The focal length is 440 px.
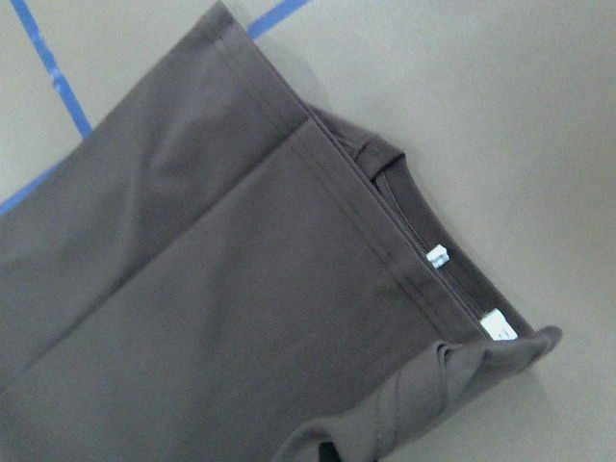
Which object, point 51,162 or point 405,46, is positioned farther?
point 51,162

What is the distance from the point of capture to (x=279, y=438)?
10.73 inches

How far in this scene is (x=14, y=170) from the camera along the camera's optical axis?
1.084 feet

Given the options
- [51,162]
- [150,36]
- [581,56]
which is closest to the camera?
[581,56]

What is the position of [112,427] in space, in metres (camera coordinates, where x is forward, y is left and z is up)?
(0.308, 0.137, -0.138)

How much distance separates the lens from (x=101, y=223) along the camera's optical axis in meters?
0.30

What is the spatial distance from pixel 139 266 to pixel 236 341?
0.276 ft

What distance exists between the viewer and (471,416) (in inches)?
10.52

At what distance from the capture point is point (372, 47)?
27.4cm

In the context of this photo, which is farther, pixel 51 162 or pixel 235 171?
pixel 51 162

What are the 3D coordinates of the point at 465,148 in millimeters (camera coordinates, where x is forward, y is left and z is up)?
(265, -93, 48)

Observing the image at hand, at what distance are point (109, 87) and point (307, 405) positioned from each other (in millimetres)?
252

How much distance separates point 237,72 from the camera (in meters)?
0.27

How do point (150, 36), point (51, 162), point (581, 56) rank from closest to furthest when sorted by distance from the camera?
point (581, 56)
point (150, 36)
point (51, 162)

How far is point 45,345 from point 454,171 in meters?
0.30

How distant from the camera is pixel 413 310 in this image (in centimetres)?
25.7

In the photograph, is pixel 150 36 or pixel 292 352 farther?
pixel 150 36

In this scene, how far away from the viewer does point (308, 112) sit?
272 millimetres

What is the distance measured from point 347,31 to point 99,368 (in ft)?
0.92

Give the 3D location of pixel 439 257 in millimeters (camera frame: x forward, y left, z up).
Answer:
(264, -77, -17)

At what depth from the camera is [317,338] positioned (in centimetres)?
27.3

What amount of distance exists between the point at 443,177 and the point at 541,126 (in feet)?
0.20

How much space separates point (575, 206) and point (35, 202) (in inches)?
13.80
